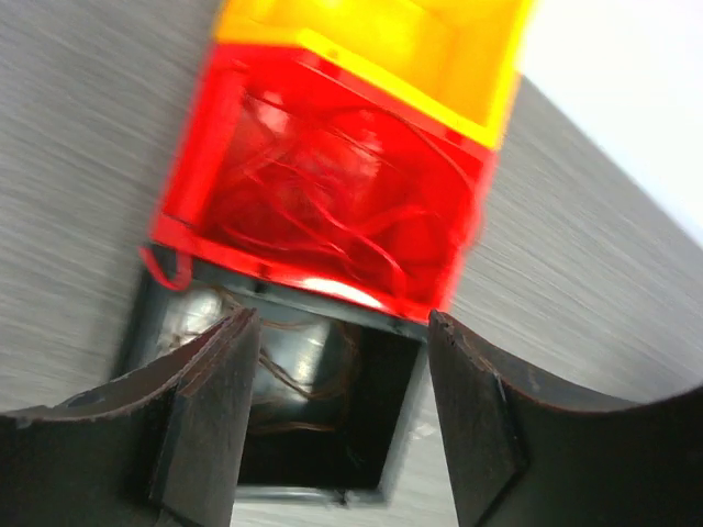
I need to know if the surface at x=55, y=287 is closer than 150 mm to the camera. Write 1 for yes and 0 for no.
0
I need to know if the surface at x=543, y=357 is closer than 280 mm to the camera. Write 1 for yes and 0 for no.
0
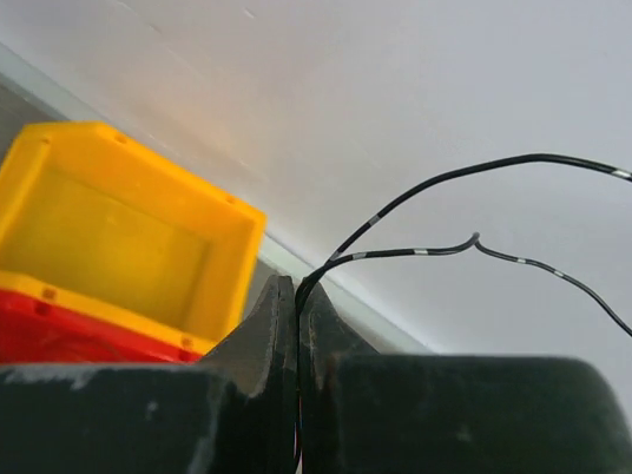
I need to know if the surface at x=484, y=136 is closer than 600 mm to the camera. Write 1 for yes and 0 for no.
1
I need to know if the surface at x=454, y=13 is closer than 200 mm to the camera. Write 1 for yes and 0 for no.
0
